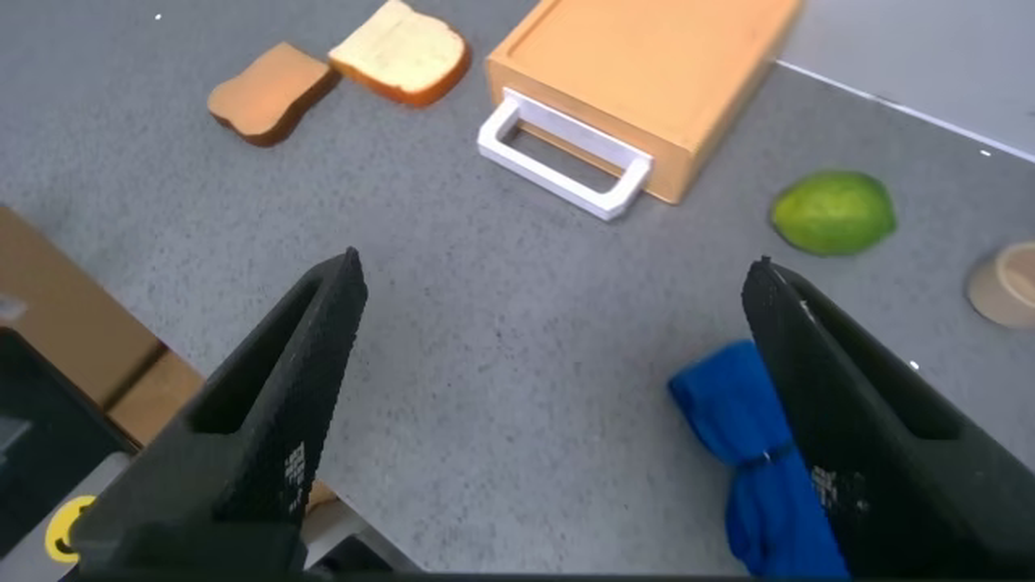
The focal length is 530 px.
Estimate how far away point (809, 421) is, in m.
0.097
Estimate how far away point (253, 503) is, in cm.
7.4
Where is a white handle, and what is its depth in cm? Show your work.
Position in the image: (608, 202)
Opposite edges: (545, 187), (580, 121)
Size in pixels = √((580 - 545)² + (187 - 121)²) = 75 px
Actual size ≈ 6.4 cm
Depth = focal length × actual size / size in pixels = 530 × 6.4 / 75 = 45.2 cm
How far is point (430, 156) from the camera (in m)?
0.511
